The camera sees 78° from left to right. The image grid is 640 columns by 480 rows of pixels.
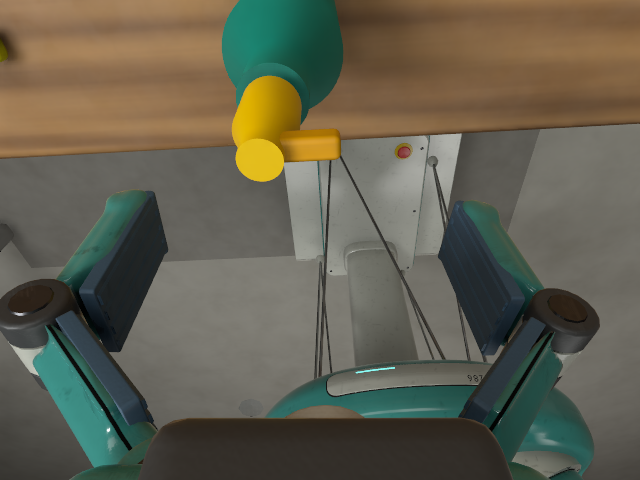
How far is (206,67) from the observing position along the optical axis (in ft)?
1.034

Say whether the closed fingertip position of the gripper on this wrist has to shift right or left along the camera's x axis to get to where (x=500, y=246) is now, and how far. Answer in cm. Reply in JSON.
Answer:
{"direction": "right", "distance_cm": 5.5}

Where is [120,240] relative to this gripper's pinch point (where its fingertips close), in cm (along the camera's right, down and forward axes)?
(-4.9, 0.6, -3.0)

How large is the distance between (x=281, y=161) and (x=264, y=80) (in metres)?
0.039

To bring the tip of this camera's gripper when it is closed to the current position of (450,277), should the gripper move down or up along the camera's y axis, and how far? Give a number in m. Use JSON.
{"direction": "down", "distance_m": 0.018}

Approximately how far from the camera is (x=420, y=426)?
0.036 metres

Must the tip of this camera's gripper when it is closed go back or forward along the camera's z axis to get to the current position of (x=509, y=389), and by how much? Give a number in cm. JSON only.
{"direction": "back", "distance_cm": 5.8}

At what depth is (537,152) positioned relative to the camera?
130.8 cm

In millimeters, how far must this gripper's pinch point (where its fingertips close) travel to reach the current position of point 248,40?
92

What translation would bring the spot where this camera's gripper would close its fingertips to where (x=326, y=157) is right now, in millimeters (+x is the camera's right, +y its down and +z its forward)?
(6, -19, -16)

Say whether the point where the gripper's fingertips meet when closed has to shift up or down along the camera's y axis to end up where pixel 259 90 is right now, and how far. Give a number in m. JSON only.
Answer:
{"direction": "up", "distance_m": 0.043}

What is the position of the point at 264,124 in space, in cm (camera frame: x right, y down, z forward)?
(-1.7, -3.4, 11.8)

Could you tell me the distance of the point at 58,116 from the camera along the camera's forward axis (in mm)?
340

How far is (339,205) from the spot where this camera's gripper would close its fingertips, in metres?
1.036

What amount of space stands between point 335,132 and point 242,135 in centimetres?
2.8

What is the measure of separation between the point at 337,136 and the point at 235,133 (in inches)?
1.29

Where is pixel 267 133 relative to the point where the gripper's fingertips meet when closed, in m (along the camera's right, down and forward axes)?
(-0.011, -0.025, -0.021)

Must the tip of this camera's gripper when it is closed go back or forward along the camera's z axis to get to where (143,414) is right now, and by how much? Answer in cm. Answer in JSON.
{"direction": "back", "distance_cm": 6.1}

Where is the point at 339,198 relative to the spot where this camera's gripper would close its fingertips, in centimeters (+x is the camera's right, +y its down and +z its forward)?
(6.1, -11.4, 101.3)

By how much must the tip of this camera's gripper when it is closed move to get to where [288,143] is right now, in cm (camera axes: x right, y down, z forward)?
(-0.5, -2.3, -1.9)
